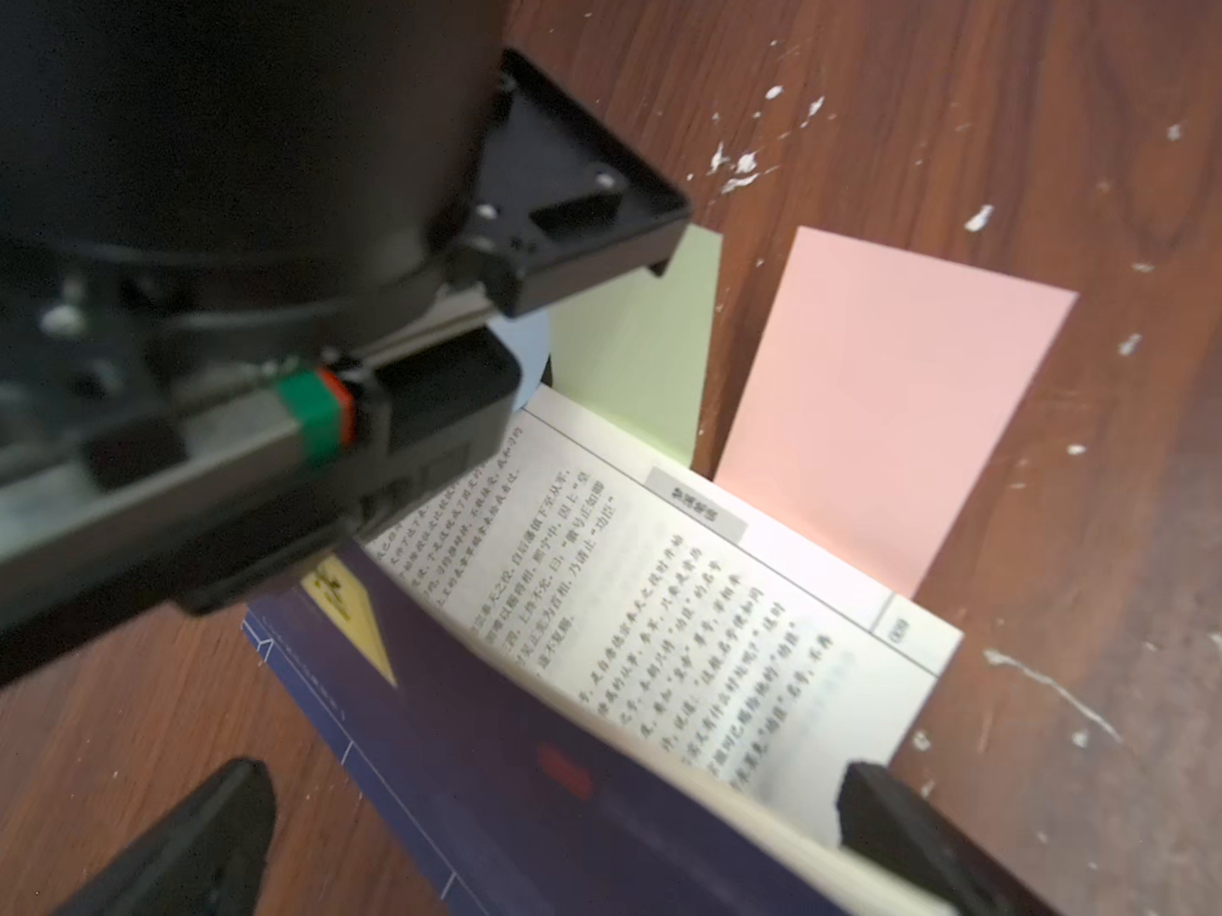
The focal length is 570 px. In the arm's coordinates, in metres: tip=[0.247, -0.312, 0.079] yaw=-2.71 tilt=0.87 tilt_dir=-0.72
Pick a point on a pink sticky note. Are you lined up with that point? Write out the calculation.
Pink sticky note: pixel (903, 345)
Spot straight below the gripper: (661, 707)
Gap right in the image ≈ 0.069 m
Gap up in the image ≈ 0.082 m
Image right, in the arm's axes = (cos(yaw), sin(yaw)) = (cos(-2.71), sin(-2.71)) = (-0.908, -0.418)
Image up, in the arm's axes = (-sin(yaw), cos(yaw)) = (0.418, -0.908)
Move = gap right × image right + gap up × image up = 0.069 × (-0.908, -0.418) + 0.082 × (0.418, -0.908) = (-0.028, -0.103) m
Target = tip + move = (0.247, -0.312) + (-0.028, -0.103) = (0.219, -0.415) m
Distance to move = √((-0.028)² + (-0.103)²) = 0.107 m
Lined up (within 0.02 m)? 0.107 ≥ 0.02, so no
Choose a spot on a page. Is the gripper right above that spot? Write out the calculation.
Page: pixel (643, 592)
Spot straight below the gripper: (661, 707)
Gap right in the image ≈ -0.003 m
Gap up in the image ≈ 0.027 m
Image right, in the arm's axes = (cos(yaw), sin(yaw)) = (cos(-2.71), sin(-2.71)) = (-0.908, -0.418)
Image up, in the arm's axes = (-sin(yaw), cos(yaw)) = (0.418, -0.908)
Move = gap right × image right + gap up × image up = -0.003 × (-0.908, -0.418) + 0.027 × (0.418, -0.908) = (0.014, -0.023) m
Target = tip + move = (0.247, -0.312) + (0.014, -0.023) = (0.261, -0.335) m
Distance to move = √(0.014² + (-0.023)²) = 0.027 m
Lined up (within 0.02 m)? 0.027 ≥ 0.02, so no
